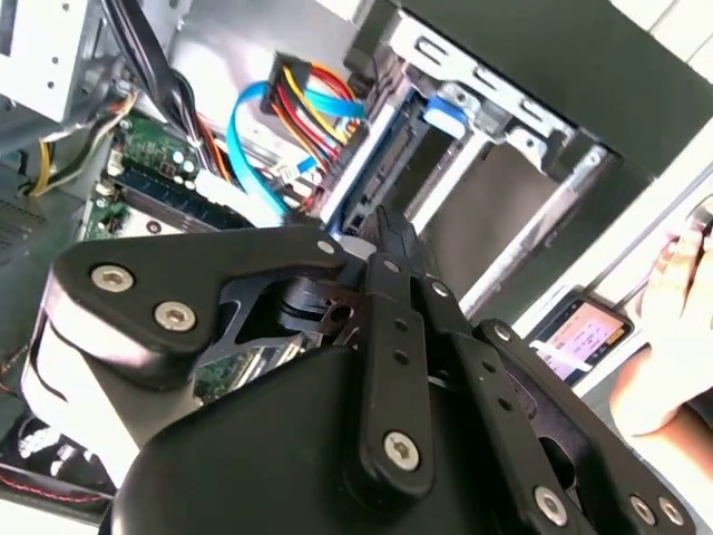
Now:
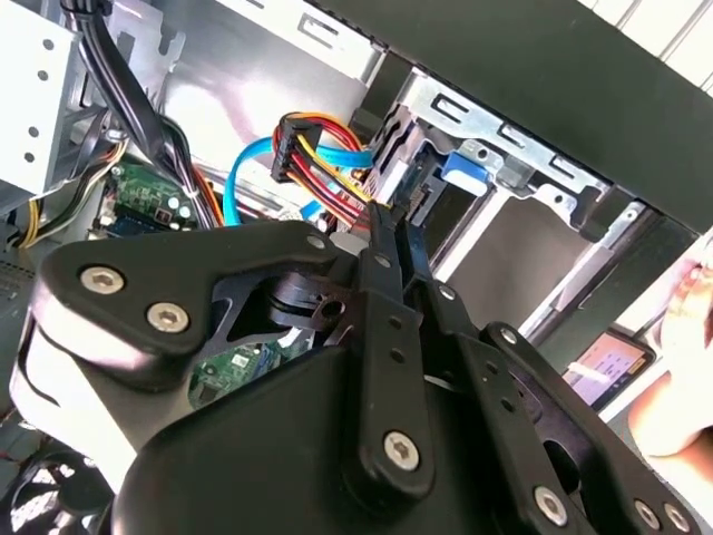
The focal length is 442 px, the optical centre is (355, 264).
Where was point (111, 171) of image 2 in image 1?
[120, 124]
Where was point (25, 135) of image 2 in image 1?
[48, 64]
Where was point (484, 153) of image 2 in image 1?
[462, 97]
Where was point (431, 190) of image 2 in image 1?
[415, 132]
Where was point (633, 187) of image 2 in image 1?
[595, 131]
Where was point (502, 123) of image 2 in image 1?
[477, 64]
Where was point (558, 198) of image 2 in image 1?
[529, 143]
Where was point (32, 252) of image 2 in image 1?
[42, 202]
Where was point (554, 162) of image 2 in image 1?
[524, 104]
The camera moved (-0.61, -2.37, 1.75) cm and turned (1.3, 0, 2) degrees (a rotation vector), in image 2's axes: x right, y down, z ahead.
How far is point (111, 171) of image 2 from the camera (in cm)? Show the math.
Match in image 1: (120, 124)
Lens distortion: small
With the camera's turn undone = (120, 124) rotated by (-1.3, 0, -2) degrees = (117, 143)
Parallax in y = 143 - 171 = -28 px
Pixels from centre = 143 - 264 = -121 px
Depth = (focal length * move down - pixels from centre * move ahead) / parallax = (442 * (-2.37) - (-121) * 1.75) / (-28) = (-1047.54 - (-211.75)) / (-28) = -835.79 / (-28) = 29.8 cm
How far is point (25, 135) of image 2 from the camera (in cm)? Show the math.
Match in image 1: (48, 64)
Lens distortion: small
With the camera's turn undone = (48, 64) rotated by (-1.3, 0, -2) degrees = (44, 87)
Parallax in y = 87 - 135 = -48 px
Pixels from centre = 87 - 264 = -177 px
Depth = (focal length * move down - pixels from centre * move ahead) / parallax = (442 * (-2.37) - (-177) * 1.75) / (-48) = (-1047.54 - (-309.75)) / (-48) = -737.79 / (-48) = 15.4 cm
